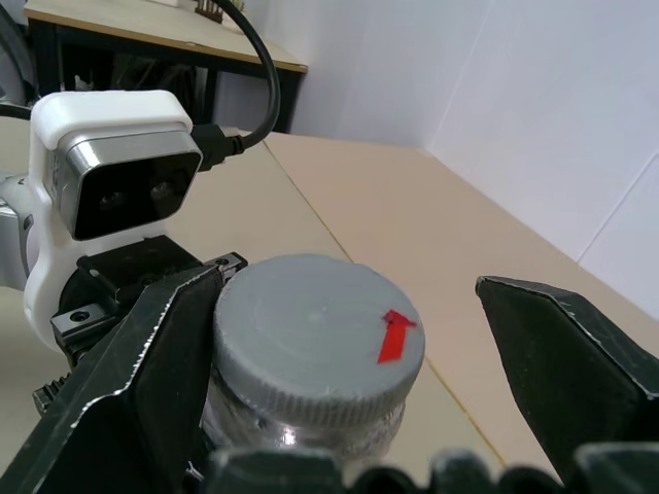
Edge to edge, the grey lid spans 42 mm.
